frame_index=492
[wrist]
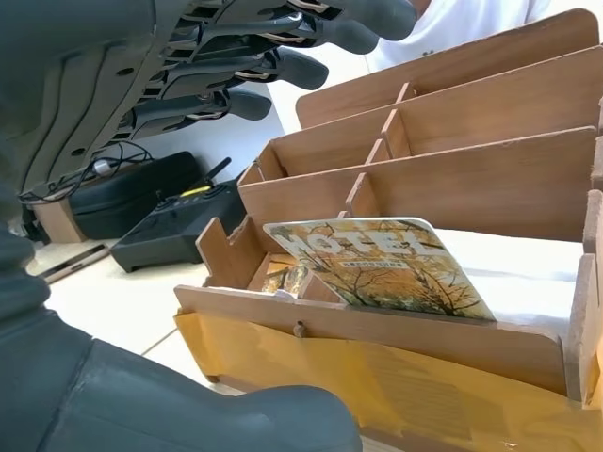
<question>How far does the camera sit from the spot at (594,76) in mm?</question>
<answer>167mm or so.</answer>
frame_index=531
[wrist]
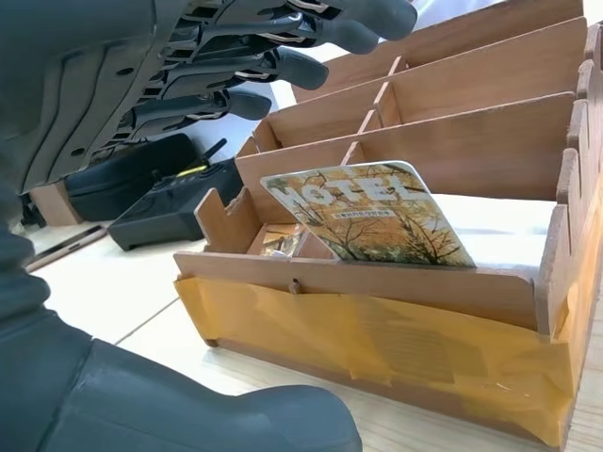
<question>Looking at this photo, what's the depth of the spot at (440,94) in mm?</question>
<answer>I'd say 219mm.</answer>
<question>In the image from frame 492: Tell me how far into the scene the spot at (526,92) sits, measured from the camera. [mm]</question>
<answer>185mm from the camera.</answer>
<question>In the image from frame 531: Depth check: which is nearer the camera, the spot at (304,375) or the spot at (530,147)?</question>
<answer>The spot at (530,147) is nearer.</answer>
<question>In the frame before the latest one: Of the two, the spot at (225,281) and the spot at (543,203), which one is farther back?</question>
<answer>The more distant is the spot at (225,281).</answer>
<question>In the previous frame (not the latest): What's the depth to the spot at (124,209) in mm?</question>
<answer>Roughly 738mm from the viewpoint.</answer>
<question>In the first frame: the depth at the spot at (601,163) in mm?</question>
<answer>Around 124mm.</answer>
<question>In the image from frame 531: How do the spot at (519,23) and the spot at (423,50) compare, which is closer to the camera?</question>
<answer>The closer one is the spot at (519,23).</answer>
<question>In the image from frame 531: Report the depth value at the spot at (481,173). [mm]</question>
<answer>179mm.</answer>
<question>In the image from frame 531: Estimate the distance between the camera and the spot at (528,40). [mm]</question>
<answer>Roughly 185mm from the viewpoint.</answer>
